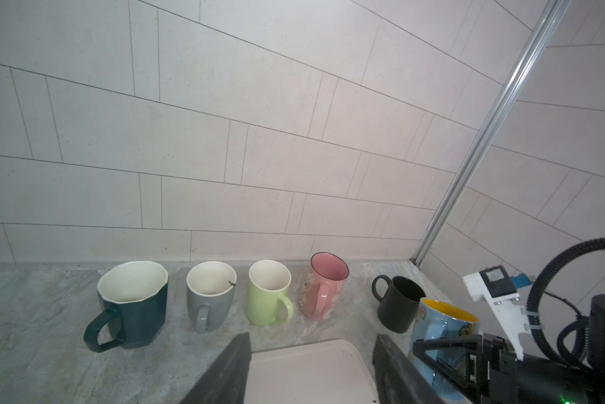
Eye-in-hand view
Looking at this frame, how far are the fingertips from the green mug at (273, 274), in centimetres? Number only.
39.6
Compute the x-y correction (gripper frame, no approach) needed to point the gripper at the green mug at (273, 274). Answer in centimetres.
7.4 left, 23.0 down
